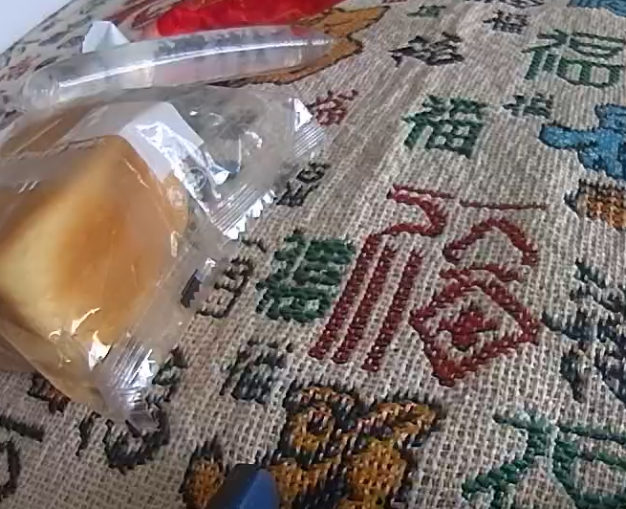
**Question:** What's the z-distance of the bagged bread at (55, 249) from the camera?
Options: 9 cm | 13 cm
**Answer:** 13 cm

**Question:** What's the z-distance of the spot at (203, 487) from the camera?
Options: 12 cm | 8 cm
**Answer:** 12 cm

**Question:** What's the z-distance of the spot at (625, 19) from the camera?
Options: 10 cm | 16 cm | 25 cm
**Answer:** 25 cm

**Question:** What's the z-distance of the spot at (399, 18) from the camera?
Options: 15 cm | 28 cm | 4 cm | 8 cm
**Answer:** 28 cm

**Question:** What's the z-distance of the spot at (450, 475) from the camera?
Options: 6 cm | 11 cm
**Answer:** 11 cm

**Question:** What's the z-distance of the spot at (190, 248) from the camera?
Options: 16 cm | 27 cm | 47 cm | 79 cm
**Answer:** 16 cm

**Question:** Depth to the spot at (174, 167), please.
Options: 9 cm | 15 cm | 5 cm
**Answer:** 15 cm

